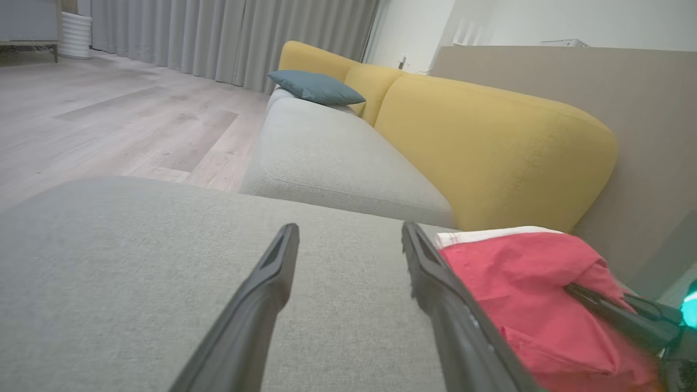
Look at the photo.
how far away is the spot at 540,337 from the camera in this shot
I need it in meters. Number only. 0.23
how far away is the spot at 150,49 from the camera in this shot
I need it in meters. Number only. 2.94
how far away is the spot at 354,252 from the camera in this shot
I need it in meters. Number only. 0.34
how far away is the spot at 167,328 from the camera in this shot
I need it in meters. Number only. 0.20
